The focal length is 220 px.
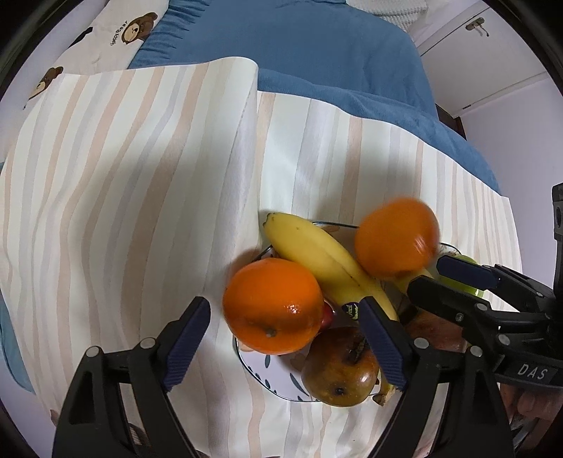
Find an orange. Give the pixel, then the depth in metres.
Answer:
(274, 304), 0.132 metres

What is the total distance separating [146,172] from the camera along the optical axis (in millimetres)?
154

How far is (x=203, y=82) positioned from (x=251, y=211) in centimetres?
12.8

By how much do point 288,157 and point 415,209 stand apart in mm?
115

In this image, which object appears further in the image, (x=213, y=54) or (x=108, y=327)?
(x=213, y=54)

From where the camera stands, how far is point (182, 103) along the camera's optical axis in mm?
158

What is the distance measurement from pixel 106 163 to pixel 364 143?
0.254 meters

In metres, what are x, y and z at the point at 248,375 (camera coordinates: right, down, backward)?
(-0.029, 0.124, -0.164)

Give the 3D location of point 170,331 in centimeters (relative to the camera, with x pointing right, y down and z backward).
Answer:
(-4.9, 4.3, -8.2)

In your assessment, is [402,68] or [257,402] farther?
[402,68]

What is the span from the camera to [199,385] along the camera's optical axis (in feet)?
0.507

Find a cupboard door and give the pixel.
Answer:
(493,53)

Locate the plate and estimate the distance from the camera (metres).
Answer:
(274, 384), 0.169 metres

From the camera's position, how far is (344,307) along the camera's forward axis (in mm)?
159

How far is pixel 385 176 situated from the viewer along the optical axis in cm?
21.0

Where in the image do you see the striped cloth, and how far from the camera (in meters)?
[123, 175], 0.148 meters

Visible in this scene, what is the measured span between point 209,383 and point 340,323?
128mm

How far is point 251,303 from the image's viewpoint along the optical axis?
13.5 centimetres

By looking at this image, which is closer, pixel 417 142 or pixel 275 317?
pixel 275 317

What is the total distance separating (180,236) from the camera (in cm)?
16.0

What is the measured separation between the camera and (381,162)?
208 millimetres
